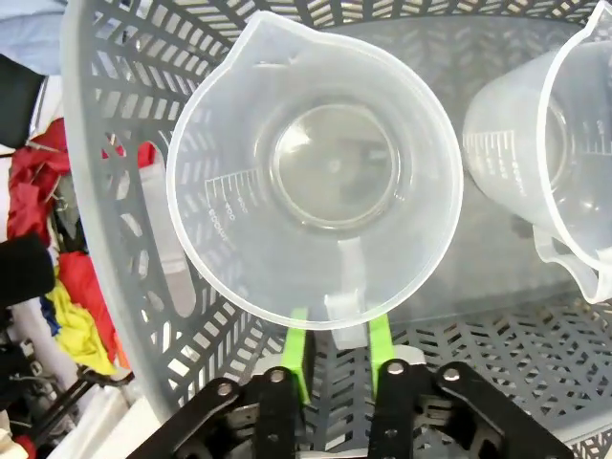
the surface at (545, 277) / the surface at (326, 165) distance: 177 mm
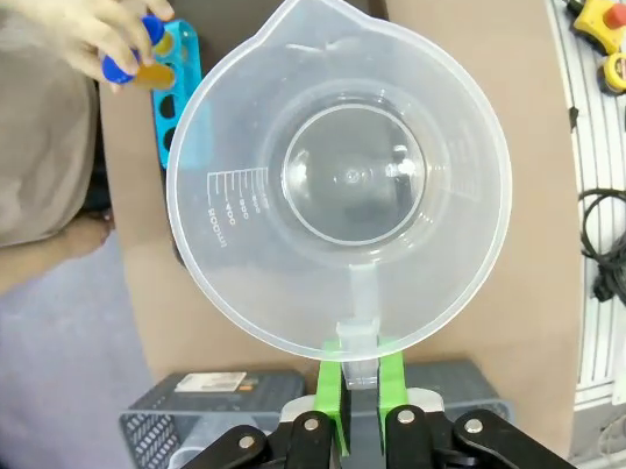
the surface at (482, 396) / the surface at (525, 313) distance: 151 mm
